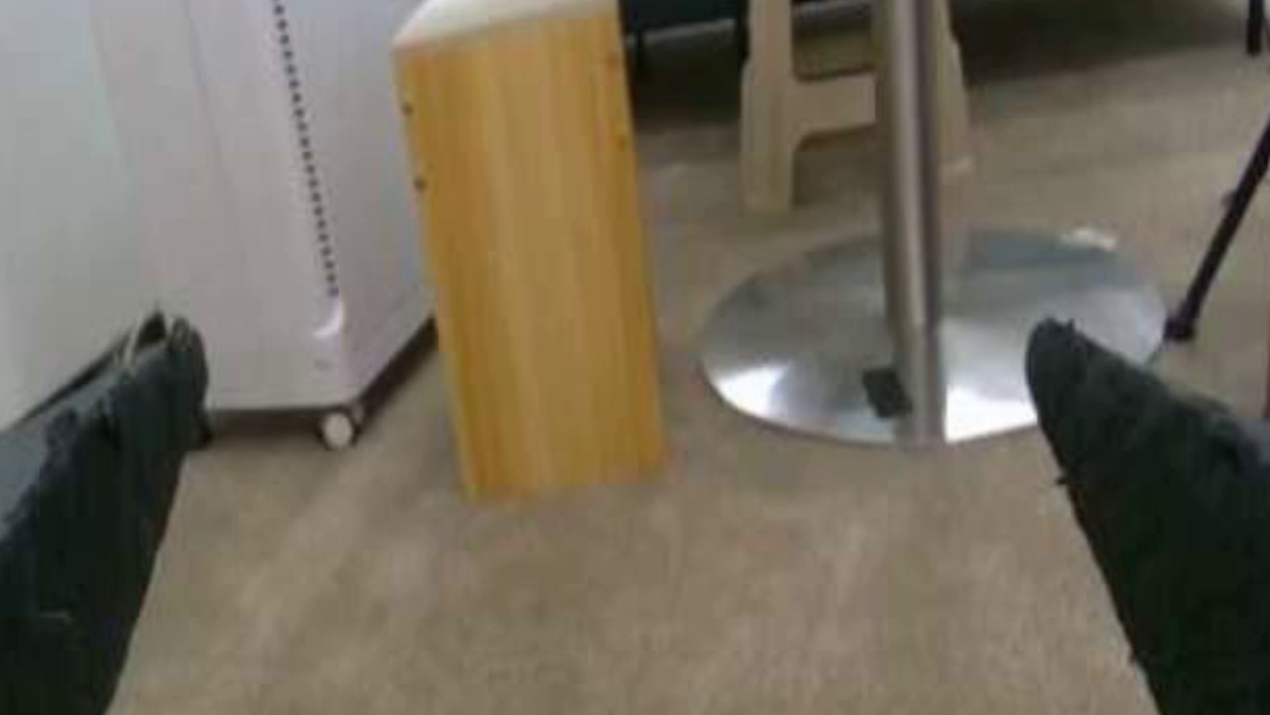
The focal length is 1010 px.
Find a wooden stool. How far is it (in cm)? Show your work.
Location: (514, 90)
Endpoints: (424, 238), (639, 212)
Apparent size = √((639 − 424)² + (238 − 212)²) = 217 px
True size ≈ 22.3 cm
Depth = focal length × true size / apparent size = 1010 × 22.3 / 217 = 103.8 cm
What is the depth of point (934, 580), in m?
0.849
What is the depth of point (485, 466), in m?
1.115
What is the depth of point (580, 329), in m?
1.056
